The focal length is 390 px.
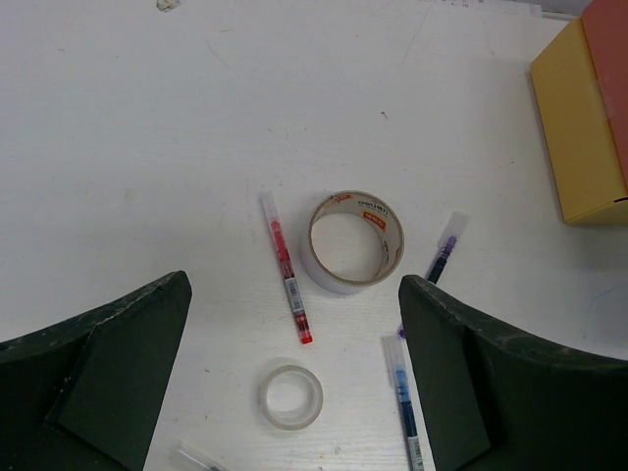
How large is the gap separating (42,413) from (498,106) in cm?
49.3

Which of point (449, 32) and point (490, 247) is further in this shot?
point (449, 32)

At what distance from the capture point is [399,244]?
0.327 meters

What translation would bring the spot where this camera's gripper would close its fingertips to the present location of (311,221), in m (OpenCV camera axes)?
(0.009, -0.032, 0.171)

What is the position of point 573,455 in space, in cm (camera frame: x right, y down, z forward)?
(4.0, 3.3, 5.8)

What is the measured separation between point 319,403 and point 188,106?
0.306 m

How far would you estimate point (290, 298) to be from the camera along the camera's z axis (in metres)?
0.338

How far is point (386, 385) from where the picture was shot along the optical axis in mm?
335

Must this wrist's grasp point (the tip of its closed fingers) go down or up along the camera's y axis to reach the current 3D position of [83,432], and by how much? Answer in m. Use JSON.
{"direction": "down", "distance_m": 0.024}

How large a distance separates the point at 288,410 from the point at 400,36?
0.420 metres

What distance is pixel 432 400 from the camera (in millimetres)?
112

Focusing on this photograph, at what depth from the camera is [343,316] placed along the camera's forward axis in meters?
0.347

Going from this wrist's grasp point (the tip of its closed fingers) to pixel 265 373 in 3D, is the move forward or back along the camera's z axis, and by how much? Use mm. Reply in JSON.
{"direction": "forward", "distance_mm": 175}

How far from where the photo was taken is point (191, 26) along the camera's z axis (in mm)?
413

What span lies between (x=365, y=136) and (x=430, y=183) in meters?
0.083

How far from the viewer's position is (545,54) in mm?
424

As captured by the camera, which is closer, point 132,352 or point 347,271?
point 132,352

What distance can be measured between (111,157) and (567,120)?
1.497 feet

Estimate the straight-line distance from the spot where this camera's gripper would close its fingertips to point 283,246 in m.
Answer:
0.199

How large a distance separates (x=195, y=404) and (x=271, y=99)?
0.980 feet

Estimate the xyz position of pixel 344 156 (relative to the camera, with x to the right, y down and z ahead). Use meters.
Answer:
(0.039, -0.084, 0.393)

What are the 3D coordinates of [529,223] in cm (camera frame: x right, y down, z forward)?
(23.4, -1.7, 40.1)

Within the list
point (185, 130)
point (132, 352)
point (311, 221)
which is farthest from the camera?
point (185, 130)

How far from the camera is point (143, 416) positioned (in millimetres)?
110

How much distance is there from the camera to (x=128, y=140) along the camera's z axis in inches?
14.44

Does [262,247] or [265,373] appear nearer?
[265,373]

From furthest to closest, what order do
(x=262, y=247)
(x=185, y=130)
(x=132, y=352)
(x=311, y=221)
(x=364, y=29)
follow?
(x=364, y=29)
(x=185, y=130)
(x=262, y=247)
(x=311, y=221)
(x=132, y=352)
